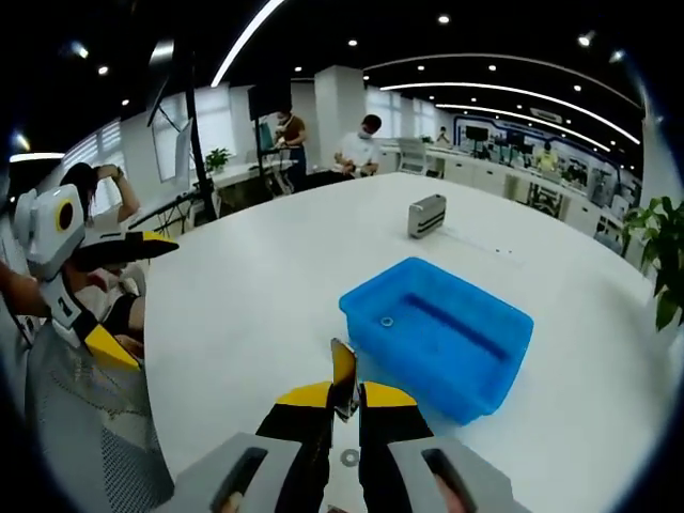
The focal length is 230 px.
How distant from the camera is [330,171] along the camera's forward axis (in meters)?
2.02

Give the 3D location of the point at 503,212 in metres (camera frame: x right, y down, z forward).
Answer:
(0.512, -0.193, 0.576)

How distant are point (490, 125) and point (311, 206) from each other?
586.3 centimetres

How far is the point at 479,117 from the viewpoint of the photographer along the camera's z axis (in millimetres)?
3986

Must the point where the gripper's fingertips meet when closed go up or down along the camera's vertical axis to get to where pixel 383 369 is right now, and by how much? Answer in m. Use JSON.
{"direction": "down", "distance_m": 0.032}

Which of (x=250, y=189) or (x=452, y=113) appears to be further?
(x=452, y=113)

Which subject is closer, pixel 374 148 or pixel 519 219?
pixel 519 219

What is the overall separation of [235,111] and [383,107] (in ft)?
10.37

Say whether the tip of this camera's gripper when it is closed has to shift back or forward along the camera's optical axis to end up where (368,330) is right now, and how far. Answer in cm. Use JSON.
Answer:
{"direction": "forward", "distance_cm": 6.5}

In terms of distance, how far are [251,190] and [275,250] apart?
6.858 feet

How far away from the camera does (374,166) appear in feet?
6.55

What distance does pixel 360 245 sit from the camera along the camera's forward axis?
1.356 feet

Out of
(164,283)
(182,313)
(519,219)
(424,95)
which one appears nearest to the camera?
(182,313)

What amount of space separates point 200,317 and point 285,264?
0.546ft

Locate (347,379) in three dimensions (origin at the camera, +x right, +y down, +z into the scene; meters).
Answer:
(0.001, 0.044, 0.085)

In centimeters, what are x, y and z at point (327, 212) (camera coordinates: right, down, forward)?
(-4.5, -15.8, 57.7)

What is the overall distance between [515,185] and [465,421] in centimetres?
310.6

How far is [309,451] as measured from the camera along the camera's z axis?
0.162 ft

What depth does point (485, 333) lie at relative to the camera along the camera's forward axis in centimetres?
20.8

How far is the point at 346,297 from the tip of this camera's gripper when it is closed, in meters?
0.10

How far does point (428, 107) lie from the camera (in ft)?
14.84

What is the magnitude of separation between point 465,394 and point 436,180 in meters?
1.00

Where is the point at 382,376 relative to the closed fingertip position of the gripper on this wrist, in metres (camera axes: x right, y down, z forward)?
(0.031, 0.037, 0.070)

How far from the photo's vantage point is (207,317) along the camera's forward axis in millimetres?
268

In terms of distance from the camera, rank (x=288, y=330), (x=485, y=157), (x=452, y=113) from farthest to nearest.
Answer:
(x=452, y=113) → (x=485, y=157) → (x=288, y=330)

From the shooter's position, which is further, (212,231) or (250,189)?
(250,189)

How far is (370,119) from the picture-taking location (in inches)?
67.84
